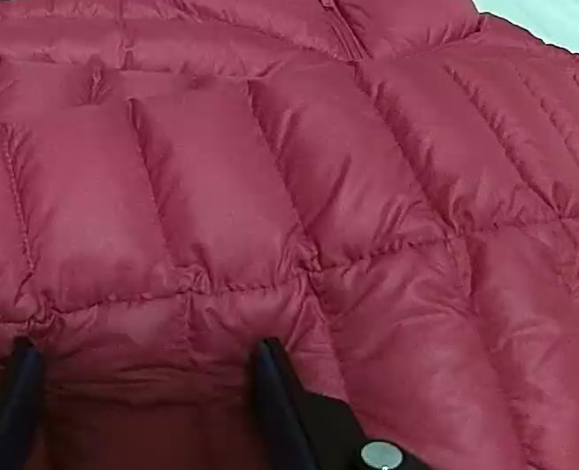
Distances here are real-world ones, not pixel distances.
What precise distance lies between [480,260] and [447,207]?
0.018m

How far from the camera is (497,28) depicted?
27.1 centimetres

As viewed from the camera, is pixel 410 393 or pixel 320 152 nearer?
pixel 410 393

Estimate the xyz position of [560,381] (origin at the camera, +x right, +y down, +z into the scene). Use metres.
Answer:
(0.077, 0.039, 0.134)

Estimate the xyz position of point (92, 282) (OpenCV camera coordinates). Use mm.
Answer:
(-43, 11, 115)

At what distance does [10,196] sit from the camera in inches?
4.59

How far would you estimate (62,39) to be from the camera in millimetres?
179

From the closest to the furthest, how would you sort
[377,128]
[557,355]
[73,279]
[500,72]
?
1. [73,279]
2. [557,355]
3. [377,128]
4. [500,72]

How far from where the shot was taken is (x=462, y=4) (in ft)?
0.884

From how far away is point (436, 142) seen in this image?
6.64 inches

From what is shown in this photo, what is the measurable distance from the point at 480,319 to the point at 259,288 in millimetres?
61

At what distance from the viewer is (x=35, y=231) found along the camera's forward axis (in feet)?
0.373

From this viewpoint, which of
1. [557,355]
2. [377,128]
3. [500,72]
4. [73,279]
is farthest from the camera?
[500,72]

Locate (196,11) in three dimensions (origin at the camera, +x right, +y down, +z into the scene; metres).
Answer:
(-0.035, -0.093, 0.212)

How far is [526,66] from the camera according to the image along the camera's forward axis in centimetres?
22.4

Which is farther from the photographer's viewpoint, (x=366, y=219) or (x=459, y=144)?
(x=459, y=144)

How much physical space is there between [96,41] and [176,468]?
0.501ft

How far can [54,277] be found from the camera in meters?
0.112

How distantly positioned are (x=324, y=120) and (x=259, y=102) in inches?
0.80

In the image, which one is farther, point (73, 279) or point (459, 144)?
point (459, 144)

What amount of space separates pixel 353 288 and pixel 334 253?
1.0 centimetres

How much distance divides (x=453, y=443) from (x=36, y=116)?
5.30 inches

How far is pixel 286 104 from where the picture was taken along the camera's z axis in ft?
0.533
